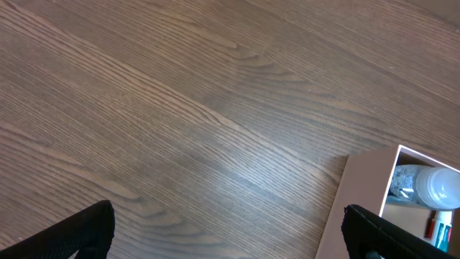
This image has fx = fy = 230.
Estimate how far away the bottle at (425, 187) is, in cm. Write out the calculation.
Real size ≈ 4.3 cm
Opposite edges: (423, 206), (428, 166)
Apparent size = sqrt((428 - 423)^2 + (206 - 166)^2) = 40 px
Distance = focal length * real size / apparent size = 230 * 4.3 / 40 = 24.7 cm
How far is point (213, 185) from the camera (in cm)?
34.0
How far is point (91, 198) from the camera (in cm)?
32.1
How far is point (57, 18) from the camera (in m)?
0.378
